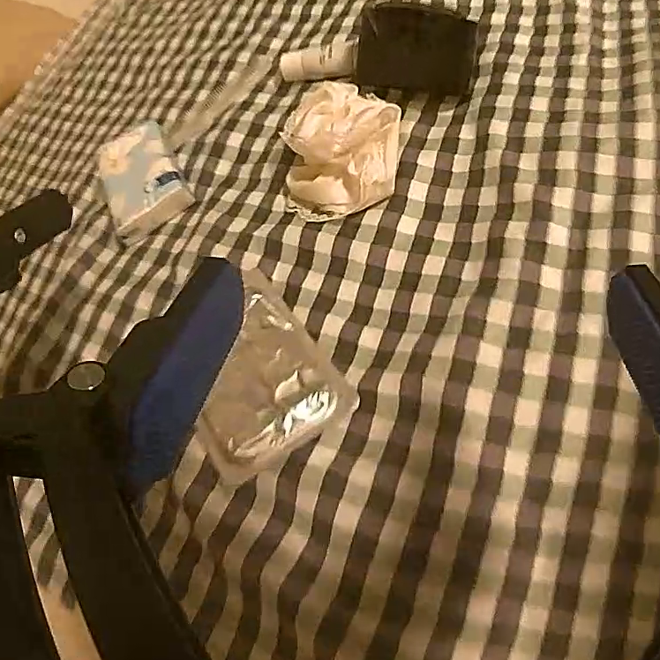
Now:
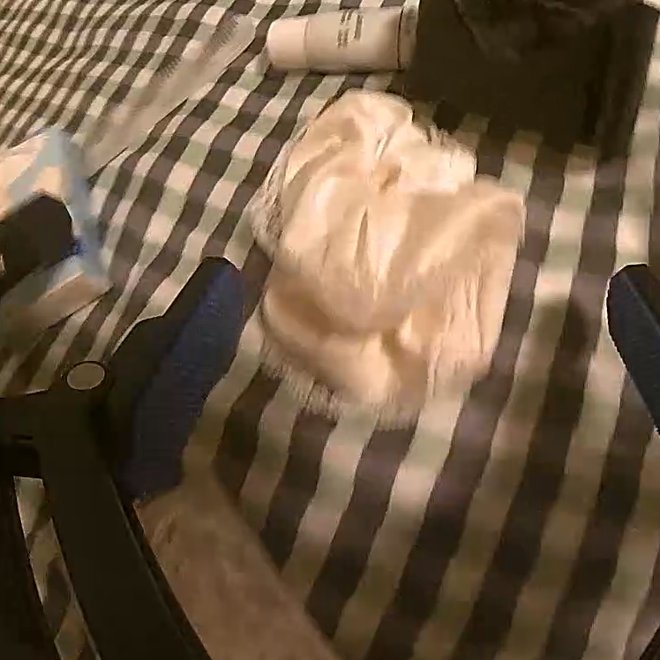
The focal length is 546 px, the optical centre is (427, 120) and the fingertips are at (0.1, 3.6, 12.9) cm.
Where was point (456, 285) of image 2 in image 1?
[372, 142]
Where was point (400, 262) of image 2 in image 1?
[347, 135]
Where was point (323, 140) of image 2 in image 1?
[313, 102]
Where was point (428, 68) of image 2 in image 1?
[365, 66]
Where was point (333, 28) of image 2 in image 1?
[317, 55]
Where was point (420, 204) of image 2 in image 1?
[358, 114]
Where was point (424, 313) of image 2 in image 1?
[359, 158]
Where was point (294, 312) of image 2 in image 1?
[301, 175]
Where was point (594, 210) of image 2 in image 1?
[451, 124]
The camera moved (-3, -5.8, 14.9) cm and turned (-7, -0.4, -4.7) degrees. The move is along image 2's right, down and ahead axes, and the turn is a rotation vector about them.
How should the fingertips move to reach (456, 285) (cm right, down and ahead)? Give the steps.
Same point in image 1: (372, 142)
Lens distortion: small
Corrected for the turn = (372, 142) rotated by (7, 0.4, 4.7) degrees = (377, 71)
Disparity in y = 71 - 285 = -214 px
Pixels from centre = 71 - 120 = -49 px
Depth = (focal length · move down - pixels from centre · move ahead) / disparity = (546 · (-5.8) - (-49) · 14.9) / (-214) = (-3166.8 - (-730.1)) / (-214) = -2436.7 / (-214) = 11.4 cm
Right of the camera ≈ 0.6 cm
Down from the camera ≈ 3.6 cm
Offset = (right, down, depth) - fingertips = (0.6, 3.6, 11.4) - (0.1, 3.6, 12.9) = (0.5, 0.0, -1.5) cm
Would the fingertips close on that exact spot? yes
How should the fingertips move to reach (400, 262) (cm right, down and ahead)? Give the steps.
Same point in image 1: (347, 135)
Lens distortion: small
Corrected for the turn = (347, 135) rotated by (7, 0.4, 4.7) degrees = (352, 62)
Disparity in y = 62 - 262 = -200 px
Pixels from centre = 62 - 120 = -58 px
Depth = (focal length · move down - pixels from centre · move ahead) / disparity = (546 · (-5.8) - (-58) · 14.9) / (-200) = (-3166.8 - (-864.2)) / (-200) = -2302.6 / (-200) = 11.5 cm
Right of the camera = (x - centre x) · depth / focal length = (400 - 427) · 11.5 / 546 = -0.6 cm
Down from the camera = (y - centre y) · depth / focal length = (262 - 120) · 11.5 / 546 = 3.0 cm
Offset = (right, down, depth) - fingertips = (-0.6, 3.0, 11.5) - (0.1, 3.6, 12.9) = (-0.7, -0.6, -1.4) cm
Would the fingertips close on that exact spot? yes
